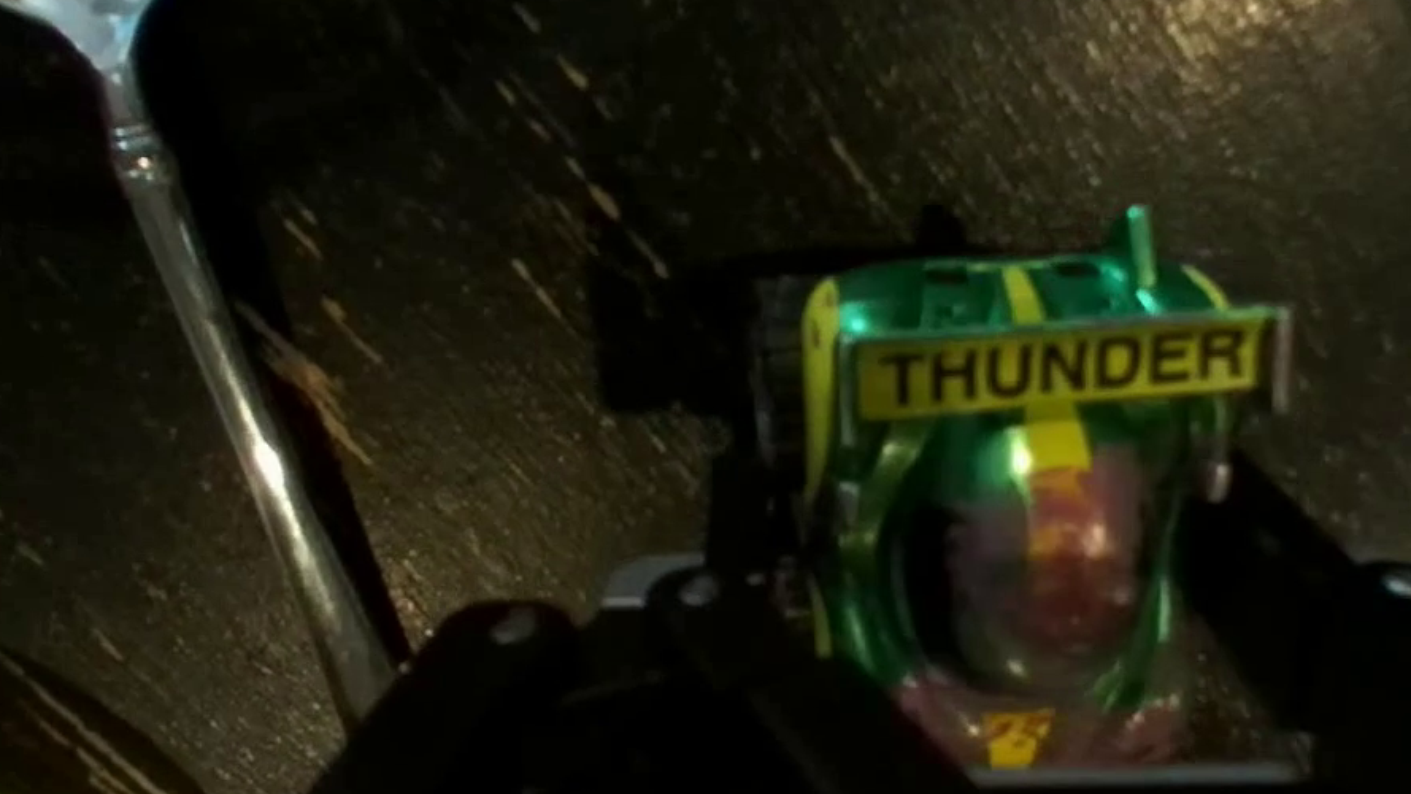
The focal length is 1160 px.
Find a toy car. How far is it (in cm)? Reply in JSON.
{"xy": [1007, 399], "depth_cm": 13.1}
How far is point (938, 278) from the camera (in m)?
0.145
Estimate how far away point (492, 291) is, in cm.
16.8
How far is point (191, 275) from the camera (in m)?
0.153
